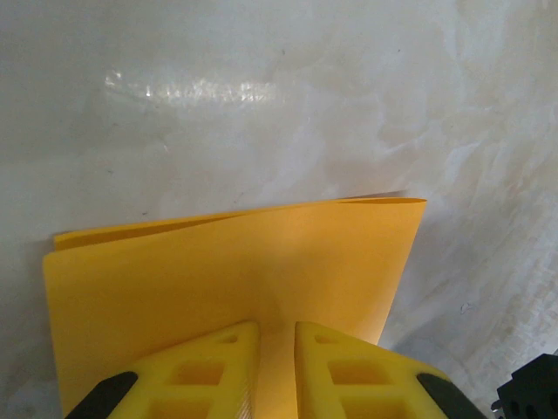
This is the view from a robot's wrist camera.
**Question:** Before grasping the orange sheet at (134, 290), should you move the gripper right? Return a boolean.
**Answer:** False

